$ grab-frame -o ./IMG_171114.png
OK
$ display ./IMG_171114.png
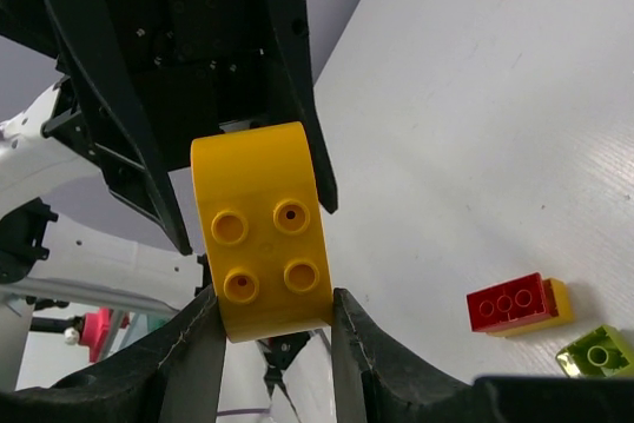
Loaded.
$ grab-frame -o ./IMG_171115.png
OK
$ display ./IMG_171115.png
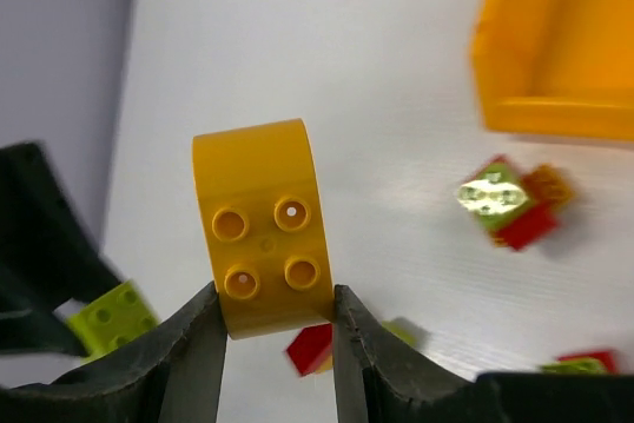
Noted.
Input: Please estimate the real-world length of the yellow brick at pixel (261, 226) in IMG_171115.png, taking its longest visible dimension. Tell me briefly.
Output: close to 61 millimeters
